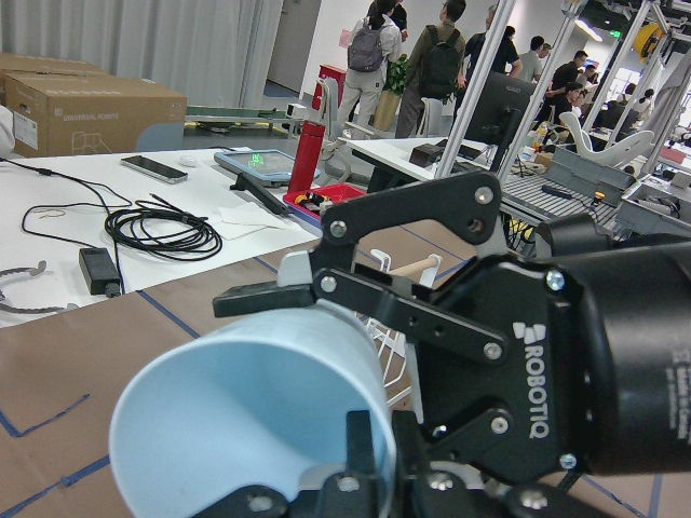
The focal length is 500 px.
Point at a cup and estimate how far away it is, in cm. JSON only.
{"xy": [241, 407], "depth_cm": 19.0}
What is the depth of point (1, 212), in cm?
95.6
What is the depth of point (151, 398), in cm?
15.5
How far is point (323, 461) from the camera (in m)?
0.196
